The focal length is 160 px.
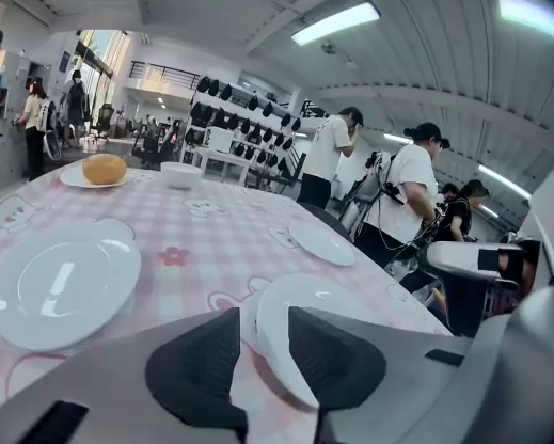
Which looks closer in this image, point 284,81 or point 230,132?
point 230,132

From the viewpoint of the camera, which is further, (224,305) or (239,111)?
(239,111)

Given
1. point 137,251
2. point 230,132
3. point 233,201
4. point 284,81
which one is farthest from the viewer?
point 284,81

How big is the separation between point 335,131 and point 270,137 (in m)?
1.868

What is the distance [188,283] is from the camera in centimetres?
13.5

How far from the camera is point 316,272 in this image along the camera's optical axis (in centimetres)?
23.8

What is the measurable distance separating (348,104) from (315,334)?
4832 millimetres

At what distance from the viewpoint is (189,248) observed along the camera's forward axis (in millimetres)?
180

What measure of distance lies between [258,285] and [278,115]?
11.224ft

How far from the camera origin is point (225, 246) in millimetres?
214

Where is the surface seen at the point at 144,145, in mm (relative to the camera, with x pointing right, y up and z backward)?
(-2127, 1294, -2023)

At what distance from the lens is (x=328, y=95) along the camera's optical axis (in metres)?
3.232

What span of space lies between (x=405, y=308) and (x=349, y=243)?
219 mm

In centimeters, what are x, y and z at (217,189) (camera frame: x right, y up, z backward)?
(-16.5, 9.2, -42.7)

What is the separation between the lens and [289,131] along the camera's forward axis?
10.061 feet

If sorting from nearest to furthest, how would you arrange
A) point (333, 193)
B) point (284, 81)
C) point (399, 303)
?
point (399, 303), point (284, 81), point (333, 193)

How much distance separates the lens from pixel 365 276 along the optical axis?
0.283 m

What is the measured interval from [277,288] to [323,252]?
167mm

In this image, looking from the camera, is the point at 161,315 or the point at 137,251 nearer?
the point at 161,315

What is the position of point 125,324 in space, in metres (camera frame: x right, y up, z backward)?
(-0.107, -0.073, -0.074)

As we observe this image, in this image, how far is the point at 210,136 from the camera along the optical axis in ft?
5.376

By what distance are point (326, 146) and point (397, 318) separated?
146.4 cm

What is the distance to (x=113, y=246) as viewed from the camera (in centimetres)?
11.7
